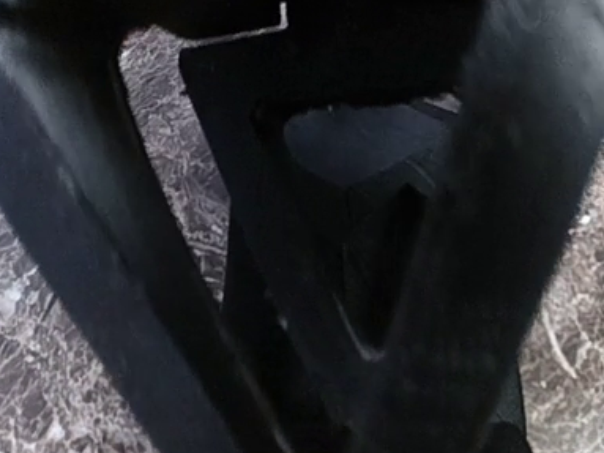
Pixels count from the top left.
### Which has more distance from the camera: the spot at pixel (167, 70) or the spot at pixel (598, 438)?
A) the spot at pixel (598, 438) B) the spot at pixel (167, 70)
B)

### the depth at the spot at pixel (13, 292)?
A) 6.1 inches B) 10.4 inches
A)

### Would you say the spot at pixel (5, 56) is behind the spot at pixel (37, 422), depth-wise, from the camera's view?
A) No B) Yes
A)

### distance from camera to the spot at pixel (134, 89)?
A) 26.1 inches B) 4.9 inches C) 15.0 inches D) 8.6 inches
D)

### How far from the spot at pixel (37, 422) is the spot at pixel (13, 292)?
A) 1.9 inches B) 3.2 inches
A)

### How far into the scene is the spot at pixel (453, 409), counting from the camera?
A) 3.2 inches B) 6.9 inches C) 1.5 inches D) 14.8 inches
C)

